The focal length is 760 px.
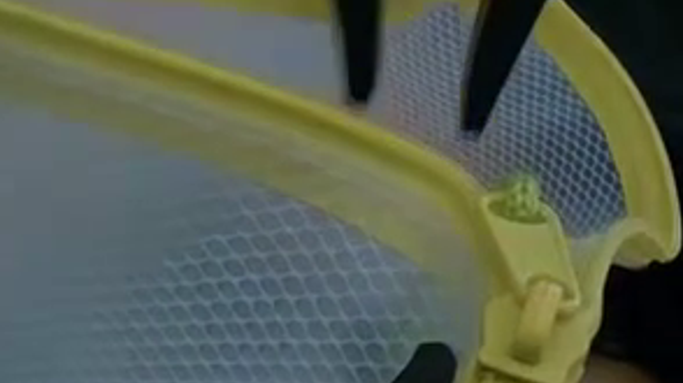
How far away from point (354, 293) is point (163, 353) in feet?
0.130

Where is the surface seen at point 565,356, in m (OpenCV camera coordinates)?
(0.024, 0.017, 0.078)

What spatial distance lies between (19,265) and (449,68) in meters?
0.110

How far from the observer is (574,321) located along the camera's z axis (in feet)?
0.268

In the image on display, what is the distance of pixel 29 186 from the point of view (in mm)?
142

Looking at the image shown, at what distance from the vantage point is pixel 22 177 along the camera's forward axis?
0.467 feet

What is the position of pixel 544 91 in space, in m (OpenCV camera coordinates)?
(0.048, -0.023, 0.177)

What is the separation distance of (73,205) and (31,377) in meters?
0.037

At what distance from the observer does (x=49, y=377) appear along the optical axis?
14.9 centimetres

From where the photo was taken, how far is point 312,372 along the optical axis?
131mm

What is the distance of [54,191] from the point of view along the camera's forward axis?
0.464 feet

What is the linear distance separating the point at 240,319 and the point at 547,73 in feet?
0.308

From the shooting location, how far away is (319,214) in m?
0.127

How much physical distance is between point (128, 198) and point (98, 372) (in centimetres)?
3.5

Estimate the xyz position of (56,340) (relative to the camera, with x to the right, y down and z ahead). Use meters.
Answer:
(-0.055, 0.029, 0.147)

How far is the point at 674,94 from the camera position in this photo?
0.342 m

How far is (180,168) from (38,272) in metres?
0.037

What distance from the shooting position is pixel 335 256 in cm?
12.6
